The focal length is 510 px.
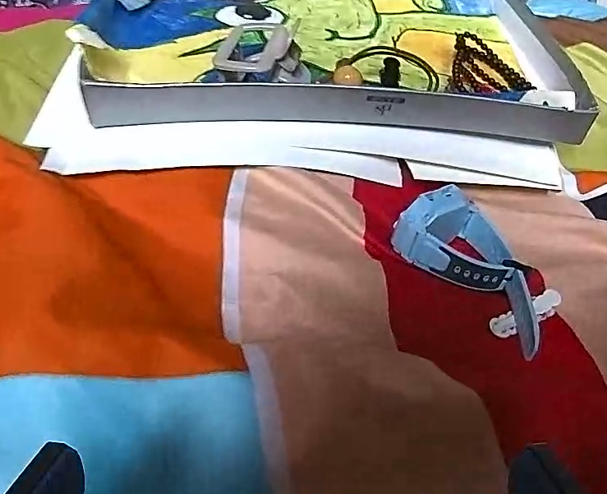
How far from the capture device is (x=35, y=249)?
0.21 metres

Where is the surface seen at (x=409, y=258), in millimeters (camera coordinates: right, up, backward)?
(60, -6, -280)

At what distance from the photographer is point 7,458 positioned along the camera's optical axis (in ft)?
0.46

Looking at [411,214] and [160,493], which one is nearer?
[160,493]

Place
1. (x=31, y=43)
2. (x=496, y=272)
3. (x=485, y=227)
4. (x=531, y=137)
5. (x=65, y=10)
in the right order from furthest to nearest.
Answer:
(x=65, y=10) > (x=31, y=43) > (x=531, y=137) > (x=485, y=227) > (x=496, y=272)

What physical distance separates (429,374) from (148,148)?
0.666ft

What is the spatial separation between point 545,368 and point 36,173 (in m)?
0.29

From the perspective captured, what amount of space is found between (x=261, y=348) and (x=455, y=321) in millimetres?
113

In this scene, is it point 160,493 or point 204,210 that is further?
point 204,210

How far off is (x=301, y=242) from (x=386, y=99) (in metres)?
0.10

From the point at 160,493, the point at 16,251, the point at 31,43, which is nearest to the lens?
the point at 160,493

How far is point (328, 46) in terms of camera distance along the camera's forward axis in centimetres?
36.3

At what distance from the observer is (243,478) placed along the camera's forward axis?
154 mm

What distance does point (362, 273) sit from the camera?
26.1cm

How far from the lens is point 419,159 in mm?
314

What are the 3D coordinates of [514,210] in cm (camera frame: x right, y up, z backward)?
(14.4, 2.7, -32.3)

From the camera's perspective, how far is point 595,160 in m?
0.37

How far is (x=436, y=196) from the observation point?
27.9 cm

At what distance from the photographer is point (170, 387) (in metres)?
0.17

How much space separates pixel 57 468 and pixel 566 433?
18.7cm

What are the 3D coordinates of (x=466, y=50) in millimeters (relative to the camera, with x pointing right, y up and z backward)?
(125, 154, -357)

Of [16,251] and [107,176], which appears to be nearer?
[16,251]

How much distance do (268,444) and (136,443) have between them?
0.04 meters
